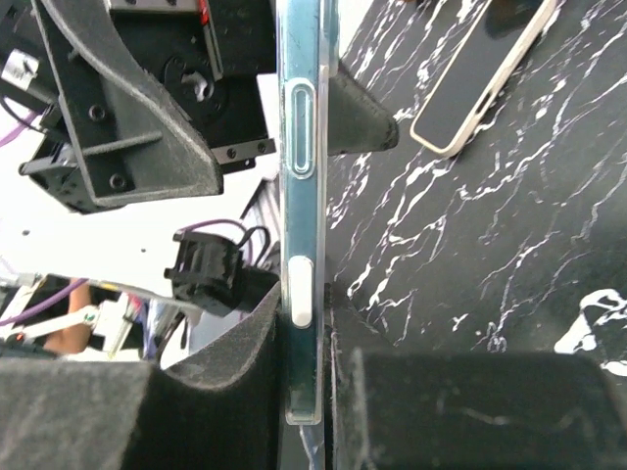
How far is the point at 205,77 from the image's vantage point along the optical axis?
9.04 inches

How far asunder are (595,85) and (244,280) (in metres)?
0.402

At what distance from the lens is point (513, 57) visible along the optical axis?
33.5cm

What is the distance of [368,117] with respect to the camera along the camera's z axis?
0.201m

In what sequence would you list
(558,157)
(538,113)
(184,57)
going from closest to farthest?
1. (184,57)
2. (558,157)
3. (538,113)

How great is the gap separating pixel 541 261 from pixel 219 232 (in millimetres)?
642

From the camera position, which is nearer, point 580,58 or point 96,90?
point 96,90

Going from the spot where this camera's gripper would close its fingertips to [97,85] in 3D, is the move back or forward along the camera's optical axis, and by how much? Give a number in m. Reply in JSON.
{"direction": "forward", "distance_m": 0.034}

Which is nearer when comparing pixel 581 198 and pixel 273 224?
pixel 581 198

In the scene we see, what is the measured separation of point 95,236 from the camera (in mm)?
473

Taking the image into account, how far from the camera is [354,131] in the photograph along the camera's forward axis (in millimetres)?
211

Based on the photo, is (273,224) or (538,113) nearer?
(538,113)

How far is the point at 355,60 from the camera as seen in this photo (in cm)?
62.9

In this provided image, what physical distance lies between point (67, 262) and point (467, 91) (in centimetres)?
43.6

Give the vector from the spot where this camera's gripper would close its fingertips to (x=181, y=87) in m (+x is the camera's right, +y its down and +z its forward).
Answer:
(-0.065, -0.095, 0.072)

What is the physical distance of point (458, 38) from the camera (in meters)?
0.423

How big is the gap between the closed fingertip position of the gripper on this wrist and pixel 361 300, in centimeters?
27.5

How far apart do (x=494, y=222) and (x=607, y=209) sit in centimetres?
7.9

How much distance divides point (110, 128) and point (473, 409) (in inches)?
7.64

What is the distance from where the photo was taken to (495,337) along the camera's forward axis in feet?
0.901

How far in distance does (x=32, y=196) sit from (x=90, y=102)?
22.6 cm

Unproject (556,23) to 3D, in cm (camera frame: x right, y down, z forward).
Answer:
(18.8, -16.4, 31.9)

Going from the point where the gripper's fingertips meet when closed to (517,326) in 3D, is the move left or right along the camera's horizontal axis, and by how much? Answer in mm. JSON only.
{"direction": "right", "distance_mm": 132}

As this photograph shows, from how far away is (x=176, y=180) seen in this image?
0.161 m

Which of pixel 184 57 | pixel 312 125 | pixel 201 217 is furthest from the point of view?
pixel 201 217

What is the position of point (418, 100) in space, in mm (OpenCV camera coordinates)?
(112, -143, 449)

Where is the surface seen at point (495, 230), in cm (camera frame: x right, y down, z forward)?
(13.2, -0.3, 30.4)
